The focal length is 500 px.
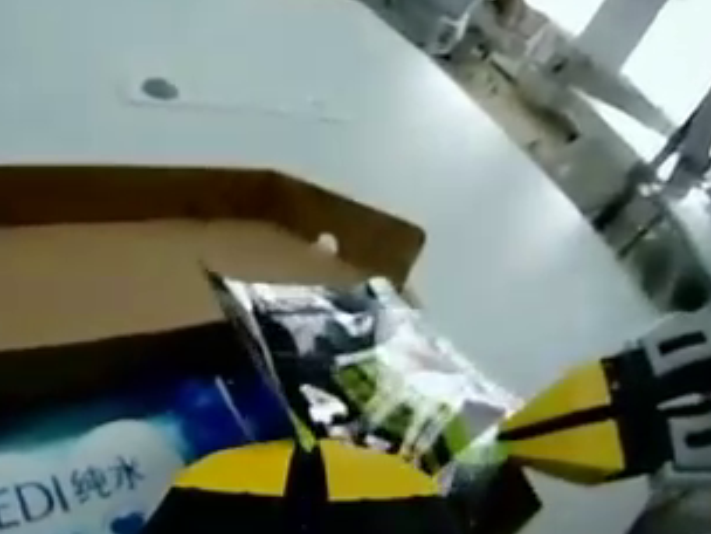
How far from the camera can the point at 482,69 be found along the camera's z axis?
420.9cm

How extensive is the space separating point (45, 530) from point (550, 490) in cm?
36.5

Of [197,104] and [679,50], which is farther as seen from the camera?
[679,50]

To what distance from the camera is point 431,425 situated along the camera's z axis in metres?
0.17

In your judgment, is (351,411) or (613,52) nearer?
(351,411)

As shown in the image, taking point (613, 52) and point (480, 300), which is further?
point (613, 52)

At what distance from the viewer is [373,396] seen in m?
0.17

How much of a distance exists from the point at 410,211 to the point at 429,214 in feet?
0.09

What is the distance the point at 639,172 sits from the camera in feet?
3.20

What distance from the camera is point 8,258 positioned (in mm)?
225

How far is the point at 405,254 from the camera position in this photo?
0.31 meters

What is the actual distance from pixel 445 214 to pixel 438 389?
416mm

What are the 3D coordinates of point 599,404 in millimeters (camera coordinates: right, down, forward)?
(96, 55, 173)

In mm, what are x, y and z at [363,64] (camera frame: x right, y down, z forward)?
(18, -347, 806)

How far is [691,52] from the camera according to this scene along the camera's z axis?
325.3 cm

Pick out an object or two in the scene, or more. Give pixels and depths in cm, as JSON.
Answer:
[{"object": "blue wet-wipe pack", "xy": [50, 497], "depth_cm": 16.7}, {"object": "glossy black-and-green pouch", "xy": [363, 371], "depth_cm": 17.7}, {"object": "white table", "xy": [1, 64], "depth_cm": 37.2}]

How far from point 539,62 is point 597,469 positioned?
183.99 inches

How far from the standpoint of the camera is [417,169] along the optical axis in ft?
2.04
